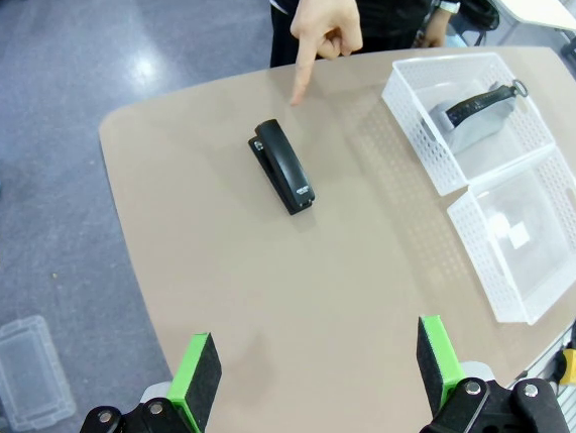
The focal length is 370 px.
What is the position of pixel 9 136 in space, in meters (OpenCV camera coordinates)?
(-1.315, -0.394, 1.351)

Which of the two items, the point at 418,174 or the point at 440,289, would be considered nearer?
the point at 440,289

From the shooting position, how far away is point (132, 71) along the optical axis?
1.57 m

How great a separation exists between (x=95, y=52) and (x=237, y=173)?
1.64m

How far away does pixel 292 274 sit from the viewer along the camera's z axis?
1.459 ft

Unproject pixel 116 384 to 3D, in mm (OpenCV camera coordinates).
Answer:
(-618, 599, 1121)

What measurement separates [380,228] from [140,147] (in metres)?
0.34

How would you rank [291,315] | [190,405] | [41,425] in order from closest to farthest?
1. [190,405]
2. [291,315]
3. [41,425]

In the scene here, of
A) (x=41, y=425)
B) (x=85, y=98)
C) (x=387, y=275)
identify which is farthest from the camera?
(x=85, y=98)

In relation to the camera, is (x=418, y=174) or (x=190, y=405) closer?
(x=190, y=405)

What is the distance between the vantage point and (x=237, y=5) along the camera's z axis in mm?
1835

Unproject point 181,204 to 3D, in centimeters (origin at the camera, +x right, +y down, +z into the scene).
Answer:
(-13.4, -1.6, 44.6)

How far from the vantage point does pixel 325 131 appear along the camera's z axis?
524mm

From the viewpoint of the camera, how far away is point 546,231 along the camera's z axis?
21.98 inches

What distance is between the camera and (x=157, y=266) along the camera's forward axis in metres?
0.41

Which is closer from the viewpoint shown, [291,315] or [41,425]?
[291,315]

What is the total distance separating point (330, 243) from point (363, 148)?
0.16 meters

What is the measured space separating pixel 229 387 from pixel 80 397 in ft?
3.52

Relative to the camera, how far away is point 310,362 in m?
0.41

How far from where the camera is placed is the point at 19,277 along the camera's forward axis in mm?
1168

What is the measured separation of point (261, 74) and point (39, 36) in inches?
74.45

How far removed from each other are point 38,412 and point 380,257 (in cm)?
134.6

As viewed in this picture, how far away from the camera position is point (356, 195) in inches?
19.66
